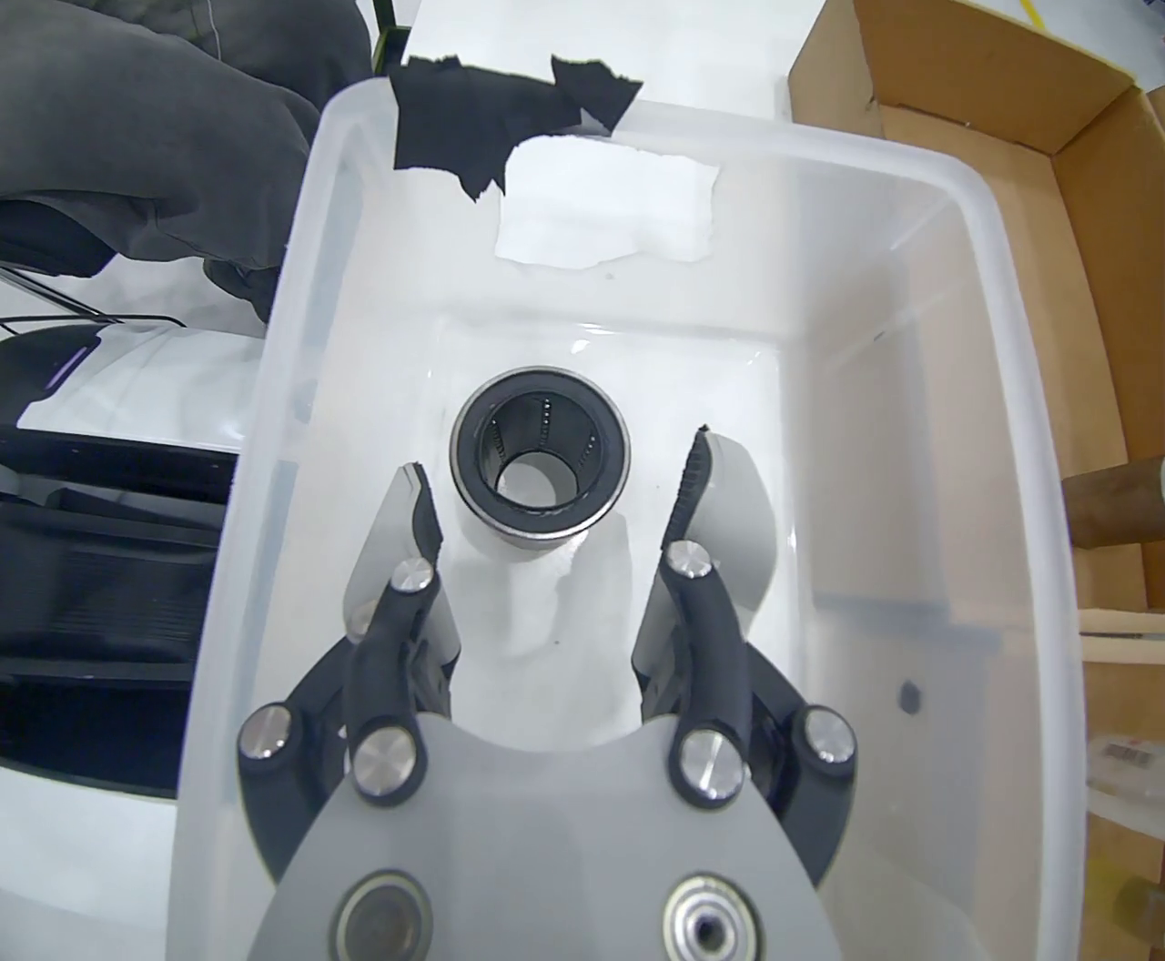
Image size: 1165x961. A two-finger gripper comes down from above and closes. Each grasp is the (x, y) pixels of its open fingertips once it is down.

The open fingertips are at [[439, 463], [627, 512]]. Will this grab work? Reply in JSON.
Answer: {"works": true}

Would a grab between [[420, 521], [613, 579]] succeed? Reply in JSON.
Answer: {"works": false, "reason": "slips"}

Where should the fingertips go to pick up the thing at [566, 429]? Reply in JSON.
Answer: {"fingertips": [[433, 460], [643, 480]]}

